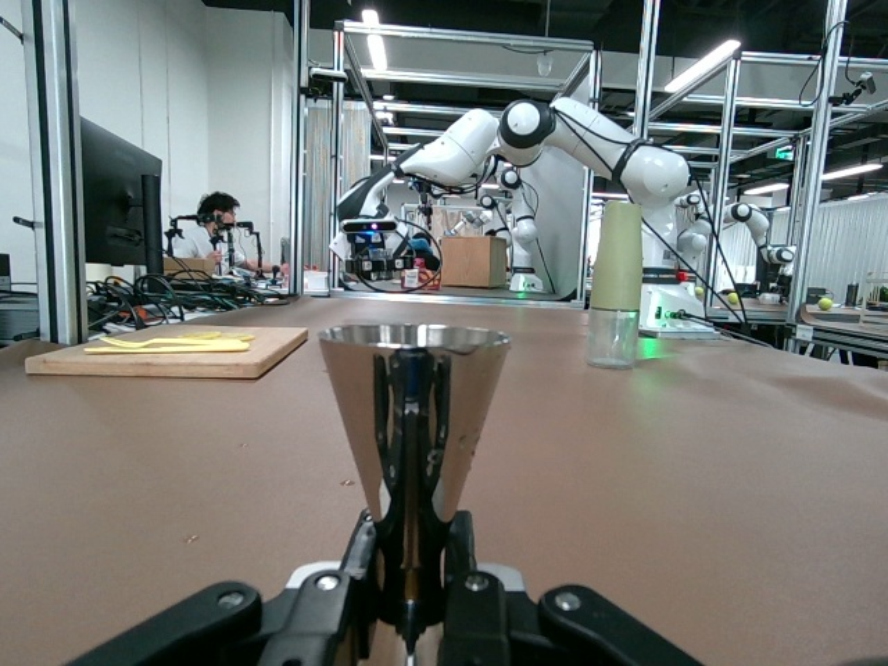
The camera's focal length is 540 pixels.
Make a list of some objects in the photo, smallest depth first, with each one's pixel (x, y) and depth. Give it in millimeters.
1. yellow utensil: [218, 346]; 651 mm
2. wooden cutting board: [269, 346]; 704 mm
3. black computer monitor: [122, 225]; 1267 mm

